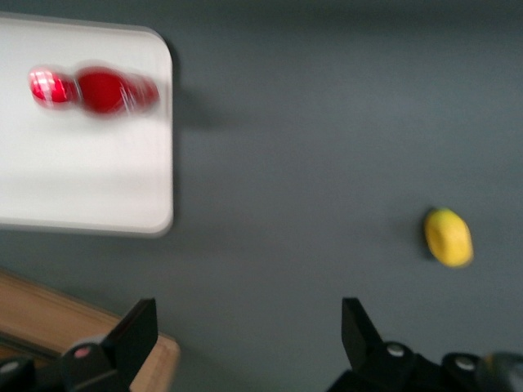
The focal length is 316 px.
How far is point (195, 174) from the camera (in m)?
0.445
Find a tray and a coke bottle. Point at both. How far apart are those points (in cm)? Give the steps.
Tray: pixel (83, 179), depth ≈ 43.9 cm
Coke bottle: pixel (95, 89), depth ≈ 28.9 cm
Offset in the image plane ≈ 12.5 cm
Depth offset = 43.9 - 28.9 = 15.0 cm
Distance = √(offset in the image plane² + depth offset²) = √(12.5² + 15.0²) = 19.5 cm
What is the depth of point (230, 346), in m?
0.528
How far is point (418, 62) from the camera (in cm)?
41.4
